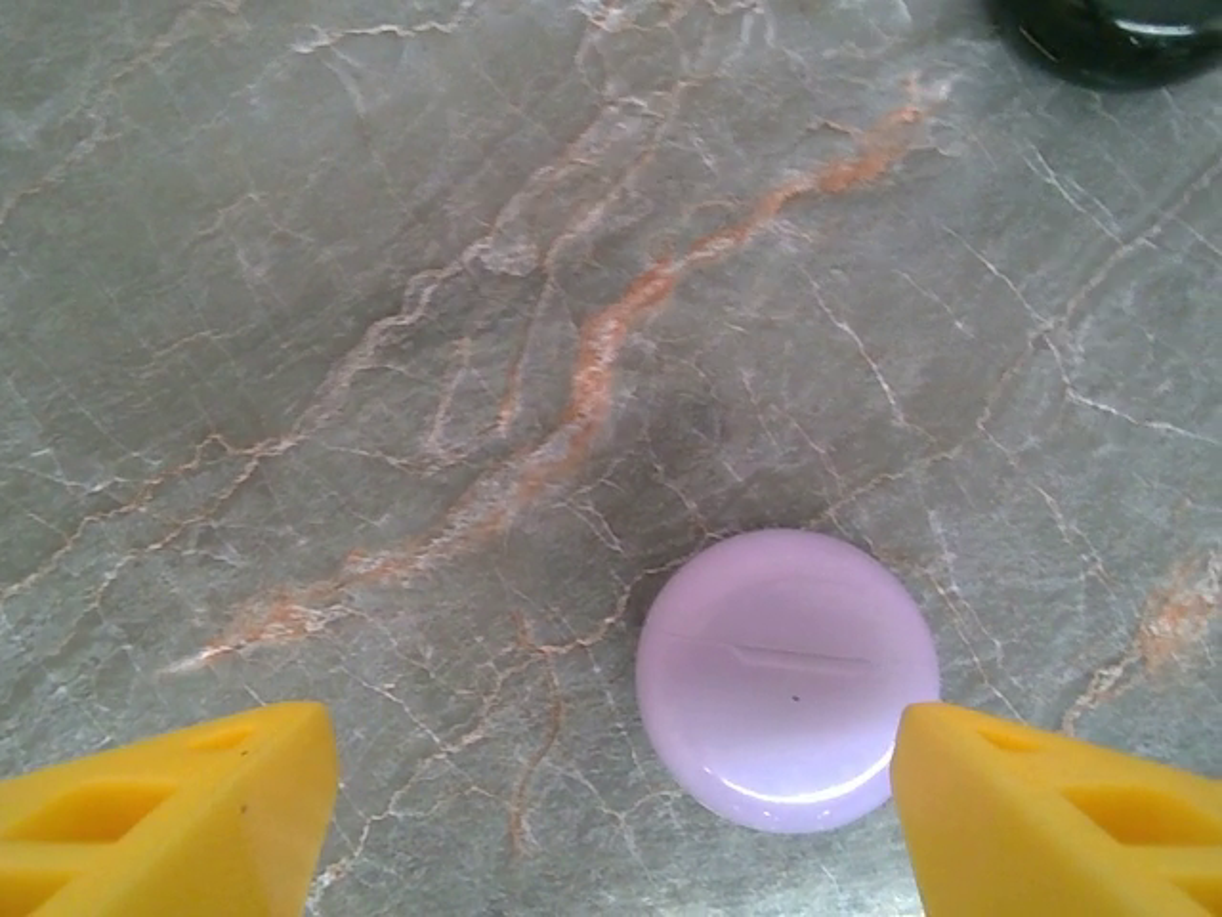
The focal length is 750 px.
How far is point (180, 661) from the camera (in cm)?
14.4
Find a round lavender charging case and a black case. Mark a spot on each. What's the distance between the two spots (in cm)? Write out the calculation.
Round lavender charging case: at (787, 682), depth ≈ 11.7 cm
Black case: at (1117, 29), depth ≈ 11.9 cm
Difference in the image plane ≈ 11.6 cm
Depth difference = 11.9 − 11.7 = 0.2 cm
Total distance = √(difference in the image plane² + depth difference²) = √(11.6² + 0.2²) = 11.6 cm
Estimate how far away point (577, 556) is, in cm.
13.9
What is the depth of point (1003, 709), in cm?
13.5
